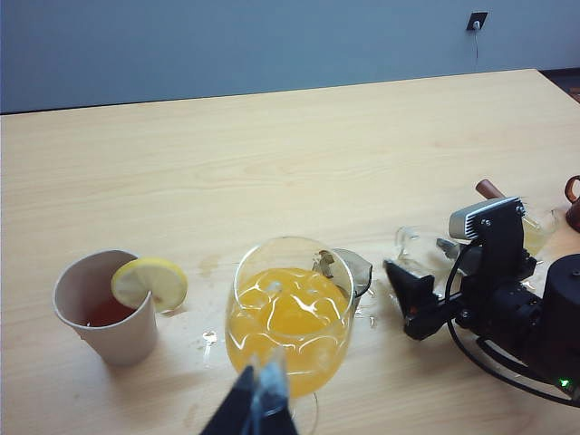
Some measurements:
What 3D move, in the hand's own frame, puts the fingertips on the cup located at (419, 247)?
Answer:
Right 0.155 metres, then down 0.197 metres, then forward 0.362 metres.
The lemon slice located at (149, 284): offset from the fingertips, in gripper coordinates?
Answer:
Left 0.111 metres, then down 0.127 metres, then forward 0.198 metres.
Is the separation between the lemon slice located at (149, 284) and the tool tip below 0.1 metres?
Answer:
No.
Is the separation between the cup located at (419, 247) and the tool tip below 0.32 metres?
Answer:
No.
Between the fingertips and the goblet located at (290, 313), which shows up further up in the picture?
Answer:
The goblet located at (290, 313).
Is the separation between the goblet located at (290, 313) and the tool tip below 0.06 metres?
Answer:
No.
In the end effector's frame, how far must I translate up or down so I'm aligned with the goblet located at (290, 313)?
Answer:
Down 0.086 metres.
